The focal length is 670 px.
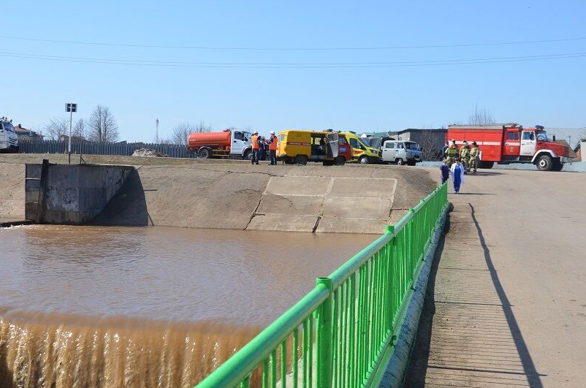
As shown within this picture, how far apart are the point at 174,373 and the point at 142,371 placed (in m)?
0.45

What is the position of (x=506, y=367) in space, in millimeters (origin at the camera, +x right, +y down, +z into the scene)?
(1988, 1611, 6191)

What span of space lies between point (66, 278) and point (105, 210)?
12636mm

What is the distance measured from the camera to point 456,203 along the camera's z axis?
24.3 metres

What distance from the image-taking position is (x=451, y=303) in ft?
29.3

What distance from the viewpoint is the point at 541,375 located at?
19.7 feet

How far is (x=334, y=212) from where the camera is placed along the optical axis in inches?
951

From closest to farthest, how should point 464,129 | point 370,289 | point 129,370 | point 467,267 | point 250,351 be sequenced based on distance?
point 250,351
point 370,289
point 129,370
point 467,267
point 464,129

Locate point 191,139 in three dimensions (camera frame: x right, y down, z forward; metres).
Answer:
(-6.50, -3.49, 42.78)

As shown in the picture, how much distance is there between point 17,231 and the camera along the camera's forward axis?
22.1 metres

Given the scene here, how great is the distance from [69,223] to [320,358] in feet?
75.1

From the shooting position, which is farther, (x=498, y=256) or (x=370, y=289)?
(x=498, y=256)

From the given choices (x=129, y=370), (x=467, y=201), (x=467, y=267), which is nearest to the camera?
(x=129, y=370)

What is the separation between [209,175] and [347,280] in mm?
24468

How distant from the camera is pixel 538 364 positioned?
630 cm

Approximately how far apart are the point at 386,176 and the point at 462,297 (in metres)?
18.6

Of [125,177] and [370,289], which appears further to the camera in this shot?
[125,177]

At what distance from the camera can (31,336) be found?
9678 millimetres

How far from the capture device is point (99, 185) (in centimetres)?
2567

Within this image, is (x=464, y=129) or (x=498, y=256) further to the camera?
(x=464, y=129)

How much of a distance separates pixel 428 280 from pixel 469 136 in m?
31.9

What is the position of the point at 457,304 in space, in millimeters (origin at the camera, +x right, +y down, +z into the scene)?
(2193, 1469, 8873)

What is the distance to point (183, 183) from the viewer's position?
27344 millimetres
